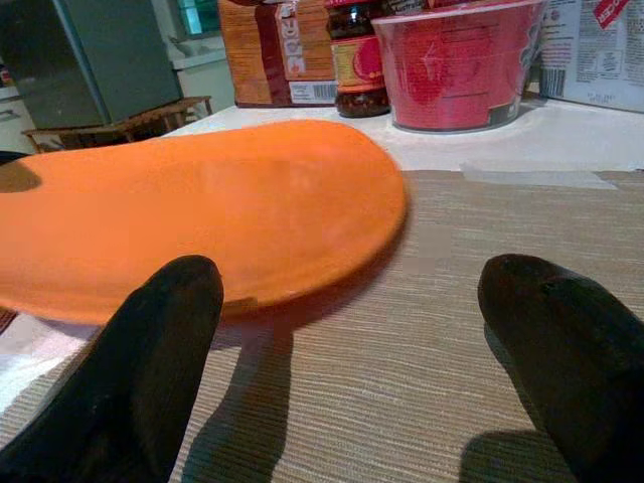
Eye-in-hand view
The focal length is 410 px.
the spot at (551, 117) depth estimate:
31.3 centimeters.
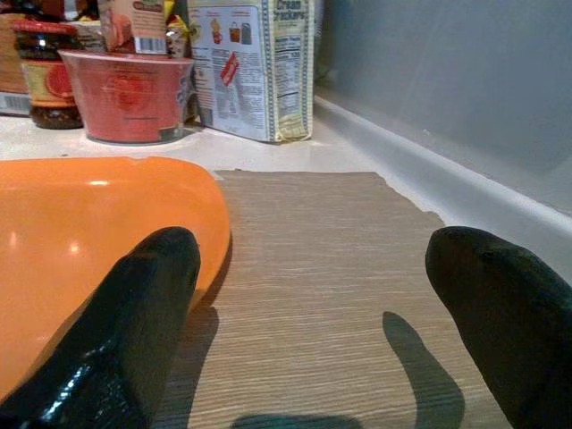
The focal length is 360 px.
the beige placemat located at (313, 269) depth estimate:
18.2 centimeters.
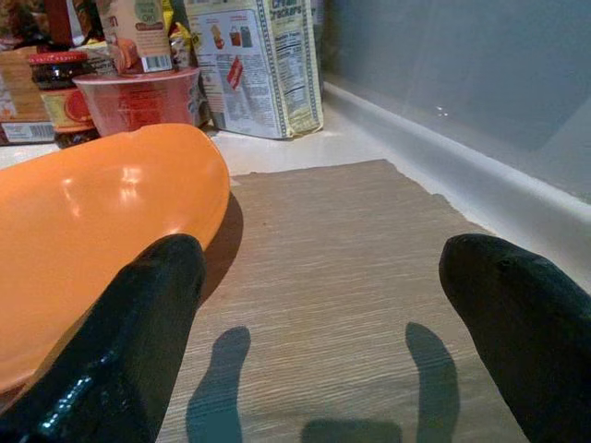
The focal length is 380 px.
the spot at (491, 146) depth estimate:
25.1 centimeters.
